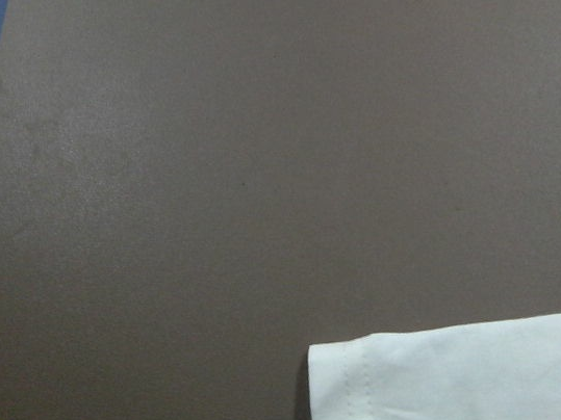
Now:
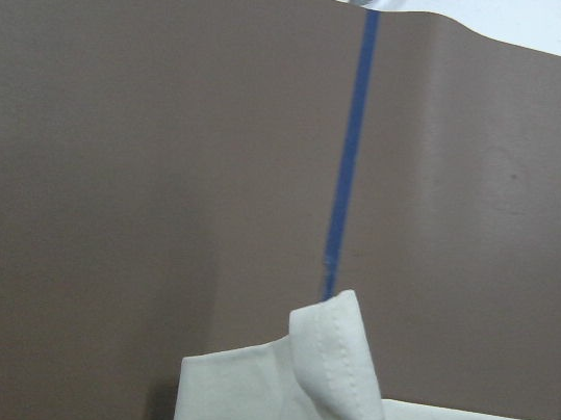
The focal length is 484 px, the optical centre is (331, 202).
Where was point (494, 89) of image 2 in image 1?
out of view
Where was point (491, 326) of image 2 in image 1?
out of view
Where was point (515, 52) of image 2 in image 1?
out of view
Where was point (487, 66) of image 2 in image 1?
out of view
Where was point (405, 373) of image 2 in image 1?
out of view
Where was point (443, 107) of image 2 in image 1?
out of view
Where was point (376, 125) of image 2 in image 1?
out of view
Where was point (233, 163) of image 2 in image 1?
out of view
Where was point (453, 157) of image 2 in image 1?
out of view
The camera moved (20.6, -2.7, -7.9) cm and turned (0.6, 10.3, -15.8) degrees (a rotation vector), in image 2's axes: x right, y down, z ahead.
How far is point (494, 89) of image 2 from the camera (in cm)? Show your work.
Same point in image 1: out of view, so can't triangulate
Depth: about 37.1 cm
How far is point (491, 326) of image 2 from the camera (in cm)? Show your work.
Same point in image 1: out of view, so can't triangulate
Depth: about 30.7 cm
